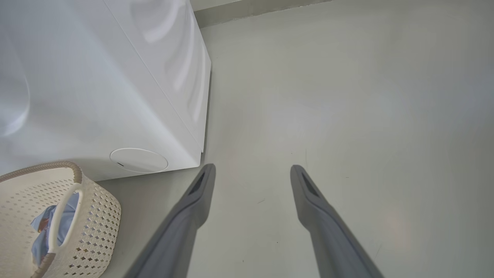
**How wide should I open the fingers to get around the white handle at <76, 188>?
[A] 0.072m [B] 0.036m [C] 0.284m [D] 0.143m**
[B]

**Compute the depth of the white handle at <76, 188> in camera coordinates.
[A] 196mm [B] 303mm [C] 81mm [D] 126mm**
[B]

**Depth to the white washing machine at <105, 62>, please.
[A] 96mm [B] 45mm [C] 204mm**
[C]

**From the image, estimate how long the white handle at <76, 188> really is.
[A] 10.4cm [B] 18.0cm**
[A]

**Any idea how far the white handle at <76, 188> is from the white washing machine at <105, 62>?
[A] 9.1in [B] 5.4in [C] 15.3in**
[A]

